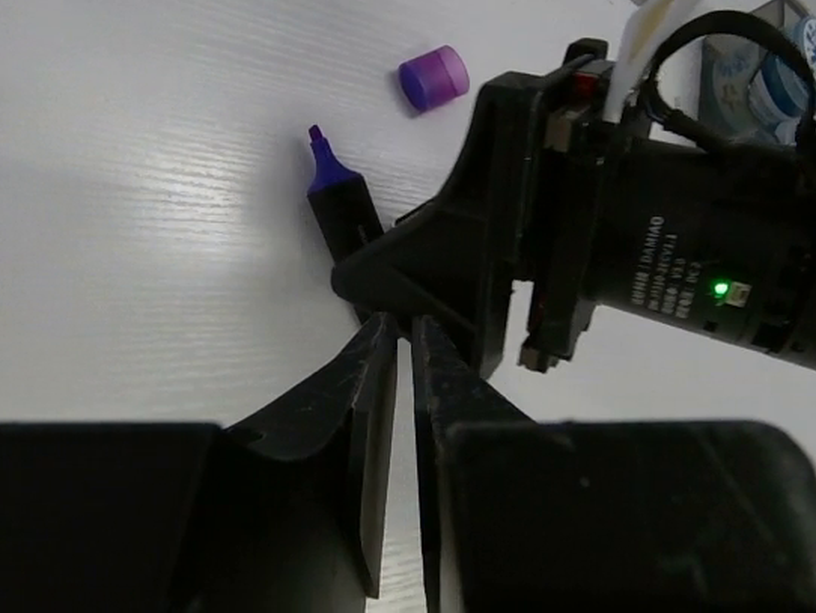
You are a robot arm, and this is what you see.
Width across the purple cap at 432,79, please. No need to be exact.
3 centimeters

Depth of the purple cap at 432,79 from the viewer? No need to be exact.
29 centimeters

